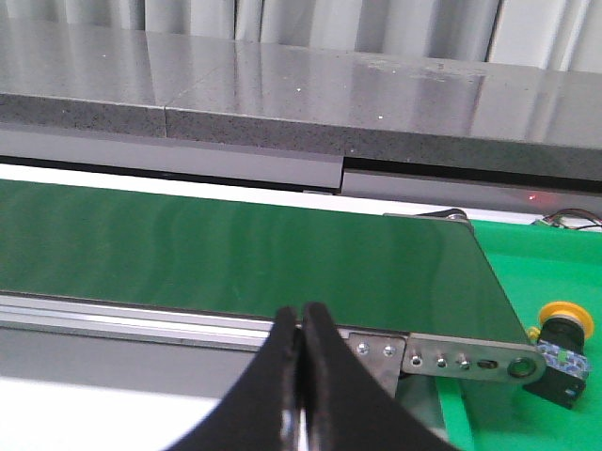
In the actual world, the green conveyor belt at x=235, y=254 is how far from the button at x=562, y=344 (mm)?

245 mm

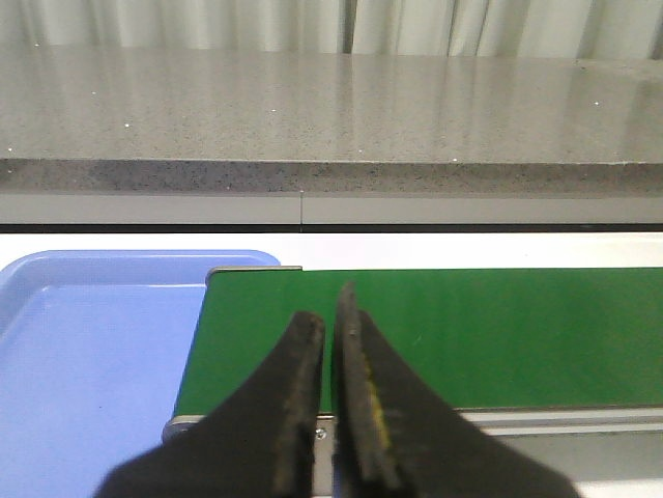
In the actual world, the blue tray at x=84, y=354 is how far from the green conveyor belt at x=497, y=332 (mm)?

332 mm

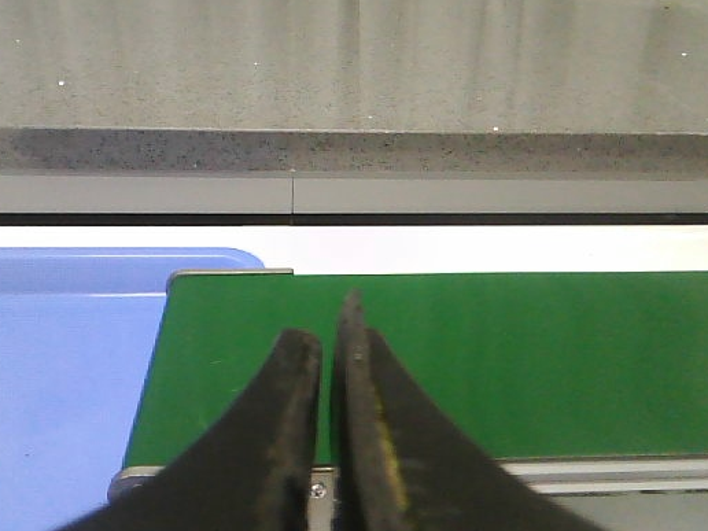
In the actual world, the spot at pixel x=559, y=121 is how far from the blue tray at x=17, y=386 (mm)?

490 mm

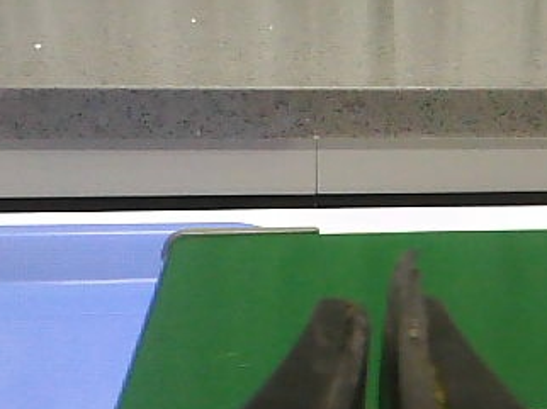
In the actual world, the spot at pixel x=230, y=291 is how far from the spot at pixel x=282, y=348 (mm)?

53 mm

